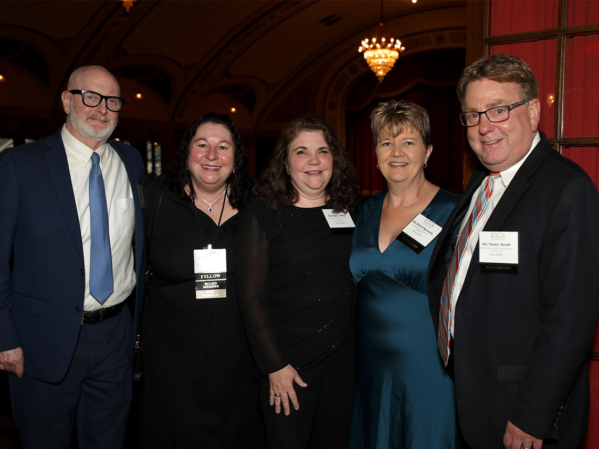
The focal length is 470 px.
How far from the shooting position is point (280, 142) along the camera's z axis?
211cm

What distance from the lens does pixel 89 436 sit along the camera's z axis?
2057 mm

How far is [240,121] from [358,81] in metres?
3.41

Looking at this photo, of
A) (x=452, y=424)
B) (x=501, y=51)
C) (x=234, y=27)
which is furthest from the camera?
(x=234, y=27)

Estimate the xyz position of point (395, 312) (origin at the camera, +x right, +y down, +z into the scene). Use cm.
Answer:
(38, 35, 184)

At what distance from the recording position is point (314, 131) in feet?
6.72

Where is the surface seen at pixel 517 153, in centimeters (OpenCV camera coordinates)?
(67, -22, 144)

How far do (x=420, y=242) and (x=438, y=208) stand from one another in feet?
0.61

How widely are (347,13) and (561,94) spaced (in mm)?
9397

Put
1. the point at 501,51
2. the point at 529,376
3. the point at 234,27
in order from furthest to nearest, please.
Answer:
the point at 234,27, the point at 501,51, the point at 529,376

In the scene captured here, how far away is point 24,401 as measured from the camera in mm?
1913

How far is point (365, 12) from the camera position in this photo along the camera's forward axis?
1051cm

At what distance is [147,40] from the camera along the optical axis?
31.3ft

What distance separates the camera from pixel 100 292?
1.93 m

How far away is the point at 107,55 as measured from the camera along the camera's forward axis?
9351 mm

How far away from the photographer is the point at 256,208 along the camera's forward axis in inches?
78.6

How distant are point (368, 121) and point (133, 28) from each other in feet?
21.4

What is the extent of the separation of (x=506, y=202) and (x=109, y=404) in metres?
1.81

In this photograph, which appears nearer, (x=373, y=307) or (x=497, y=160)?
(x=497, y=160)

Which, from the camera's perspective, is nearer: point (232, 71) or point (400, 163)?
point (400, 163)

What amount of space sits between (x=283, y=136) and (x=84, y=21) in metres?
8.07

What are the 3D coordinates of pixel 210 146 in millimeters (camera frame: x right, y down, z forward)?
(-414, -366, 2171)

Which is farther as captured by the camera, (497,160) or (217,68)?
(217,68)
